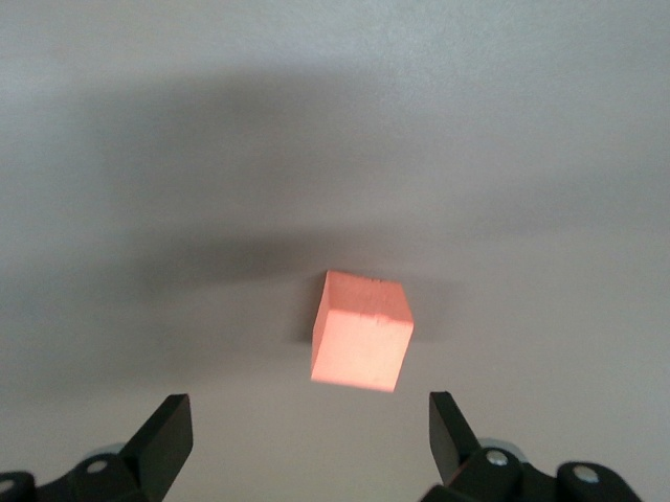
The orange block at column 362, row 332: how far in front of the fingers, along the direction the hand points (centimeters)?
11.3 centimeters.
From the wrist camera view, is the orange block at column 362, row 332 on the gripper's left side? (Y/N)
N.
